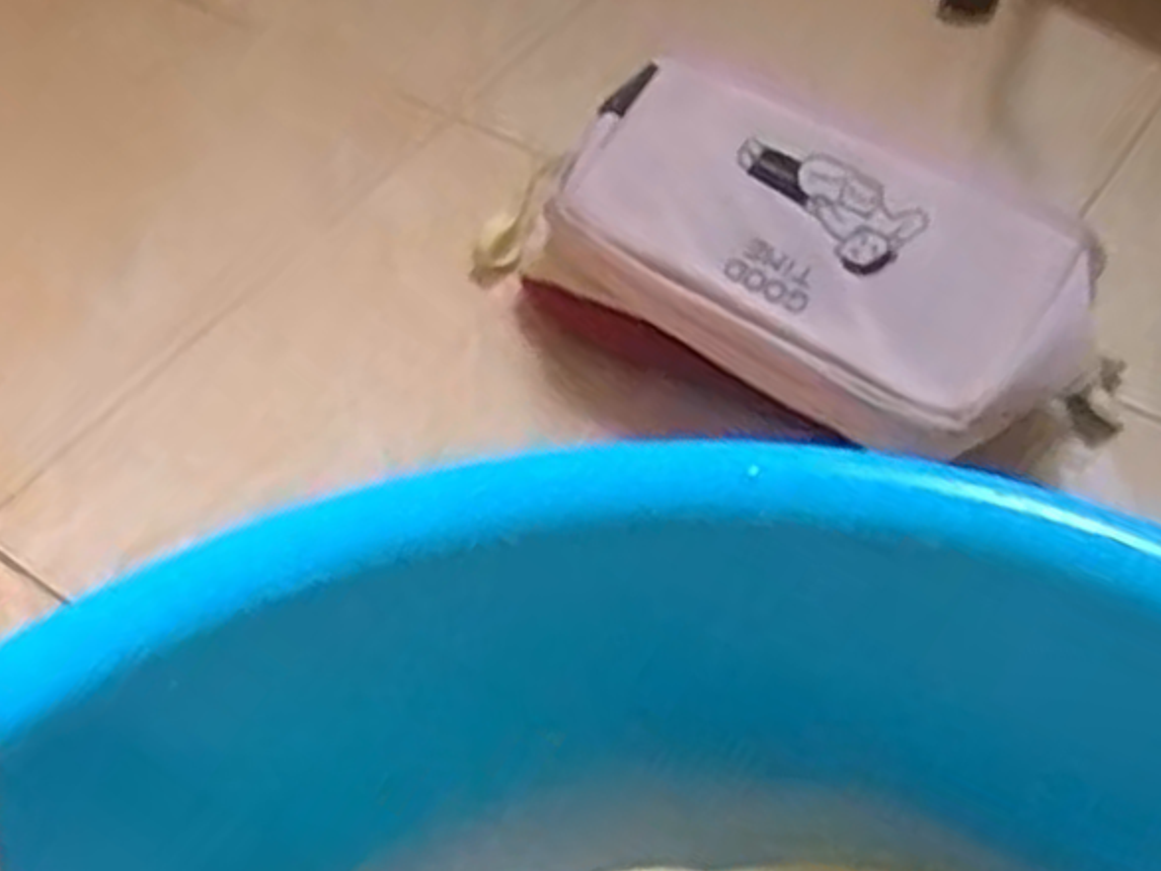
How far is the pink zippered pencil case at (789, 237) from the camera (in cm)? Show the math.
Endpoints: (569, 151), (1094, 391)
True span ≈ 23.8 cm
Span in pixels = √((1094 - 569)² + (391 - 151)²) = 577 px
Focal length ≈ 1440 px
Depth = focal length · true span / span in pixels = 1440 · 23.8 / 577 = 59.4 cm
